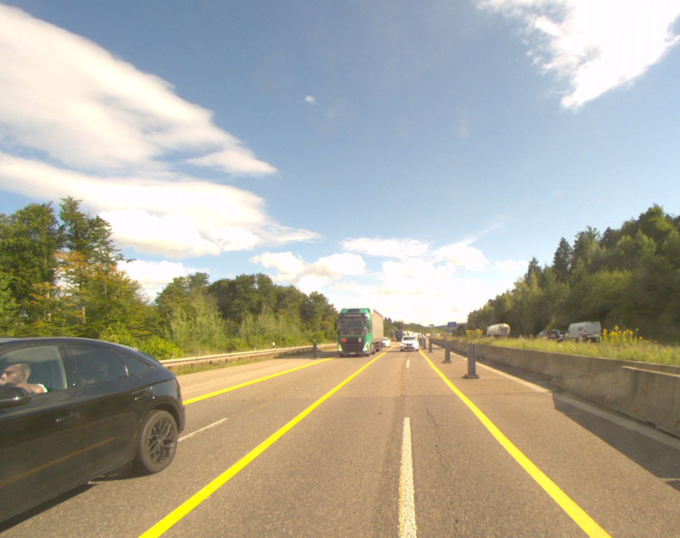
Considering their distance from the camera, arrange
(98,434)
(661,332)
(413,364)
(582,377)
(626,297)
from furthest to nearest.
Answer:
(626,297) → (661,332) → (413,364) → (582,377) → (98,434)

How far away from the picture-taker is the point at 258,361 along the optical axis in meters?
29.0

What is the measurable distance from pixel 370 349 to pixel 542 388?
2038cm

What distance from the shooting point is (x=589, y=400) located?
25.1 ft

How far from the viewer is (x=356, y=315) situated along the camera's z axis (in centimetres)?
3090

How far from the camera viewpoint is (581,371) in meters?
10.0

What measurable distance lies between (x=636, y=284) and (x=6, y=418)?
183 feet

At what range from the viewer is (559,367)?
11.7 metres

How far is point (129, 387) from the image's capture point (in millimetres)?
4894

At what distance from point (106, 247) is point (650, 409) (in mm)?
92377

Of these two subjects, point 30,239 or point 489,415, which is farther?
point 30,239

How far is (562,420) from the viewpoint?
655cm

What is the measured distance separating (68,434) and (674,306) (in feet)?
160

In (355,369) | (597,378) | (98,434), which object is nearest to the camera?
(98,434)

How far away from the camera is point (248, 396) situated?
39.8 ft

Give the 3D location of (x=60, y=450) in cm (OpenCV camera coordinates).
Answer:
(-231, 155, 362)

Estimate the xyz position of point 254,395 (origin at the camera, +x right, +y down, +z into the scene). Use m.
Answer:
(-2.46, 3.80, 12.15)

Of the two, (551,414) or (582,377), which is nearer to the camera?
(551,414)

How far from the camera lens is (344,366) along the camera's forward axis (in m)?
22.1

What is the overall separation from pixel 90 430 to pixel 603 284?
63.9 m

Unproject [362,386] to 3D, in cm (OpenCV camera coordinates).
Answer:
(82, 389, 1306)

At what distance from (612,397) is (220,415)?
8.34m

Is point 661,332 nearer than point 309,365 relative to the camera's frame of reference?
No
